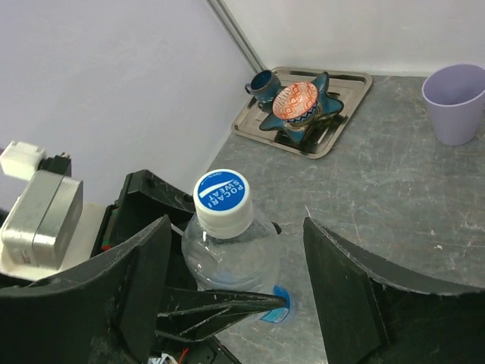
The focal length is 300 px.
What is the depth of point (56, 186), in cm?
15.8
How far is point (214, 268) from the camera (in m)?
0.185
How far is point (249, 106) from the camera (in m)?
0.926
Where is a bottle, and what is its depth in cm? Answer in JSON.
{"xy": [229, 239], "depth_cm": 17.2}
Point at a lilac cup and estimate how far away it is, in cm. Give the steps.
Position in the image: (453, 91)
Endpoints: (453, 65), (453, 145)
Size in pixels = 145 - 65 = 80 px
Physical size ~ 13.9 cm
Depth = focal length * physical size / size in pixels = 300 * 13.9 / 80 = 52.1 cm
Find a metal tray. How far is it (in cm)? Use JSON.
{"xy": [349, 86], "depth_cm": 73.8}
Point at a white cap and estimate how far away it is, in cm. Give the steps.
Position in the image: (223, 200)
Endpoints: (217, 170), (230, 237)
Size in pixels = sqrt((230 - 217)**2 + (237 - 170)**2) = 68 px
Physical size ~ 3.7 cm
Depth = focal length * physical size / size in pixels = 300 * 3.7 / 68 = 16.3 cm
